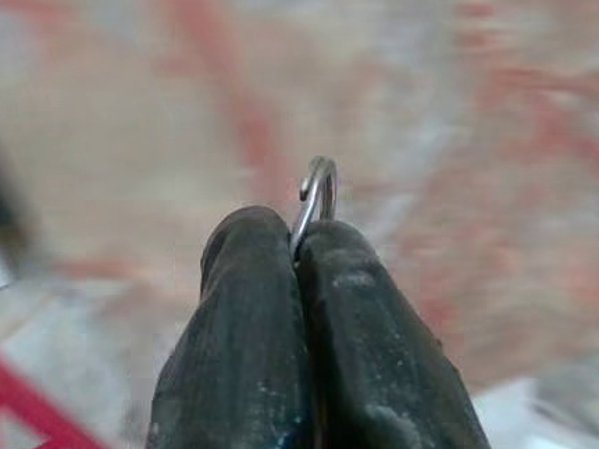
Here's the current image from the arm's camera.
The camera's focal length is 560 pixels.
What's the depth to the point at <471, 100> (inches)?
The camera is 16.9 in from the point at <471, 100>.
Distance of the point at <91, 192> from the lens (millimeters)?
I'd say 334 mm.
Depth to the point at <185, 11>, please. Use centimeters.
The depth is 30.8 cm.
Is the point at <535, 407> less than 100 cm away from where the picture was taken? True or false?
true
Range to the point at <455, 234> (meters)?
0.498 m, roughly.
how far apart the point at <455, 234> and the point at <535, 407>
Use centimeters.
It's about 49.8 cm.
